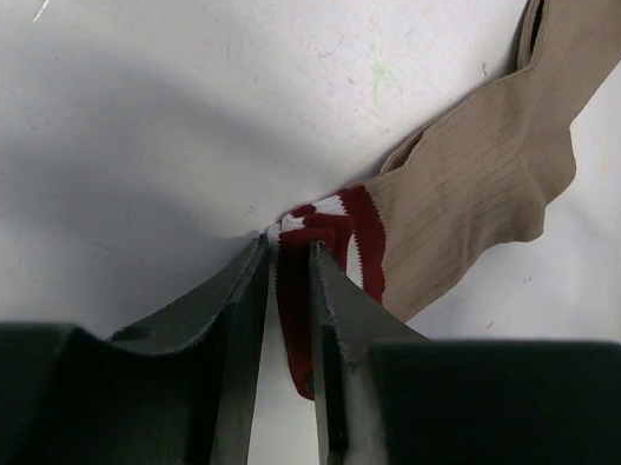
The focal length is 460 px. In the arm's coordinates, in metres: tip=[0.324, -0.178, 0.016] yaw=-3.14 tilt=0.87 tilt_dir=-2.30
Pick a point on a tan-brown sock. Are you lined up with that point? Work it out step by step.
Tan-brown sock: pixel (483, 180)
Where the gripper would land, going straight down: (286, 249)
Gap right in the picture: about 0.112 m
Gap up in the picture: about 0.007 m
Picture right, in the arm's axes = (cos(yaw), sin(yaw)) = (cos(-3.14), sin(-3.14)) = (-1.000, -0.002)
Picture up, in the arm's axes = (-sin(yaw), cos(yaw)) = (0.002, -1.000)
Move = gap right * picture right + gap up * picture up = 0.112 * (-1.000, -0.002) + 0.007 * (0.002, -1.000) = (-0.112, -0.007) m
Target = tip + move = (0.324, -0.178) + (-0.112, -0.007) = (0.212, -0.185) m
Length of the move = sqrt((-0.112)^2 + (-0.007)^2) = 0.112 m
Lined up (within 0.02 m)? 0.112 >= 0.02, so no
